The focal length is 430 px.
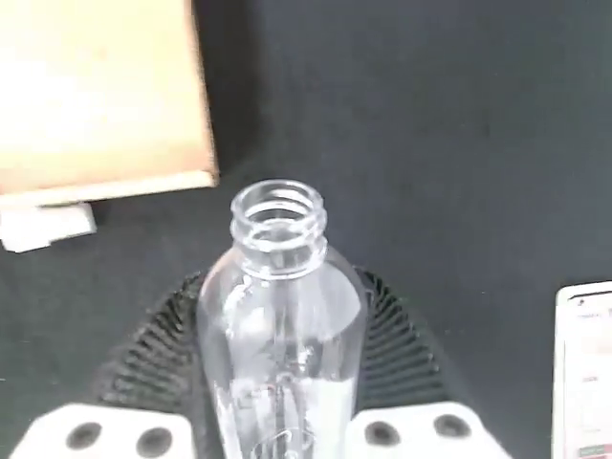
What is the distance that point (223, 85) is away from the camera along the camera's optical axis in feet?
0.835

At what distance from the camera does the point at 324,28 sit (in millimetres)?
255

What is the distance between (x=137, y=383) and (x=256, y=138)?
193 millimetres

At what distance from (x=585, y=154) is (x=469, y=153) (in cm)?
8.0

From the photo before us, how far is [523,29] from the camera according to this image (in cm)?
26.7

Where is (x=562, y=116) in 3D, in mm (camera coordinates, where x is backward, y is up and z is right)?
(-279, 70, 168)

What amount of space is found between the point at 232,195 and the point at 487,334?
7.76 inches

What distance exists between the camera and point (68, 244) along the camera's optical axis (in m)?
0.260

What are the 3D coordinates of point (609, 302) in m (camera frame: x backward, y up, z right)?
(-0.309, -0.054, 0.219)

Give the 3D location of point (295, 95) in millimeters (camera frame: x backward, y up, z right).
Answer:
(-260, 78, -3)

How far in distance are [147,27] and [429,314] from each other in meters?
0.249

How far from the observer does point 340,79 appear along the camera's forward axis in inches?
10.28

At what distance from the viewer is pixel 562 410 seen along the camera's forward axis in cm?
31.7

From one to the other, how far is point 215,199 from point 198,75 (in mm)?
73

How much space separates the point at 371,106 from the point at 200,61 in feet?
0.342

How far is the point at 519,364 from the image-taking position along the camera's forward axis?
1.008ft

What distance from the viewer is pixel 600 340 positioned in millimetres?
311

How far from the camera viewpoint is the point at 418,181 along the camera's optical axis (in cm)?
27.8
